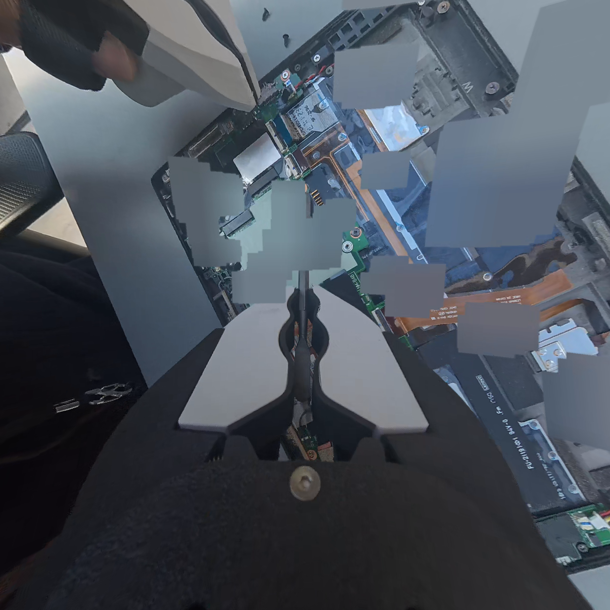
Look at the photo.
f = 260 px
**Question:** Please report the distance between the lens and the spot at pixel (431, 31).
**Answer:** about 0.142 m

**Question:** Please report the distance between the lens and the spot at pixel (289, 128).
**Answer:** about 0.159 m

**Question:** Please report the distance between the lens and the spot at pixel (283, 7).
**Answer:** about 0.169 m

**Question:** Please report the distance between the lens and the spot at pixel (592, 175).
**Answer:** about 0.128 m

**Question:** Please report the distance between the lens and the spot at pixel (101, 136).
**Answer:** about 0.214 m

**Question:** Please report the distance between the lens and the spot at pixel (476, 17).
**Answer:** about 0.135 m

